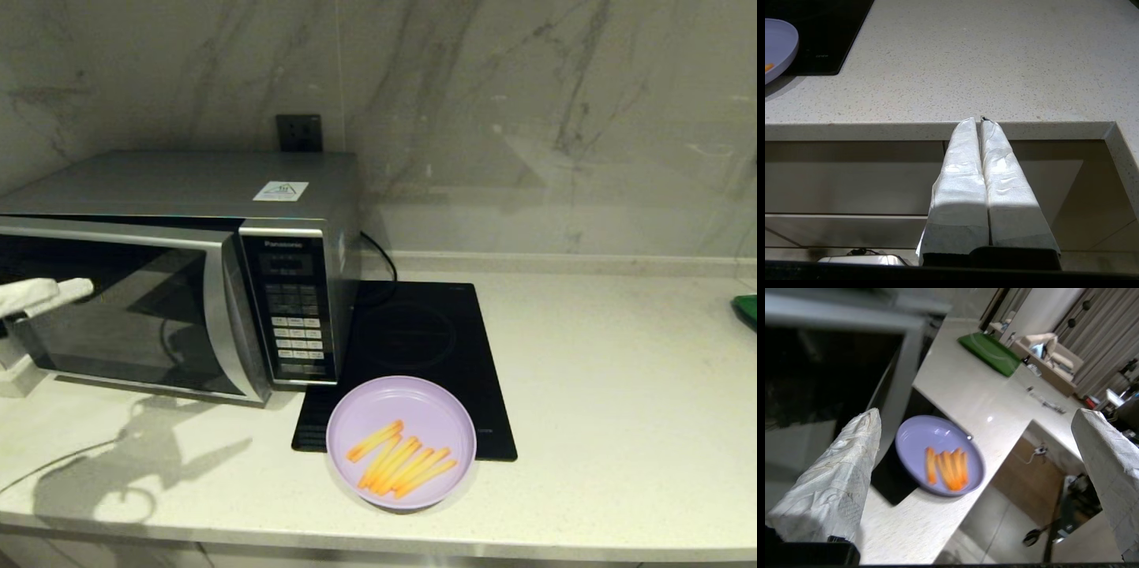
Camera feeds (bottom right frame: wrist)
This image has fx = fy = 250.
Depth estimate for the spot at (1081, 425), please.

Roughly 110 mm from the viewpoint.

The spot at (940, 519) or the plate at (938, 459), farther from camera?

My answer is the plate at (938, 459).

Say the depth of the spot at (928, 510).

Maybe 434 mm.

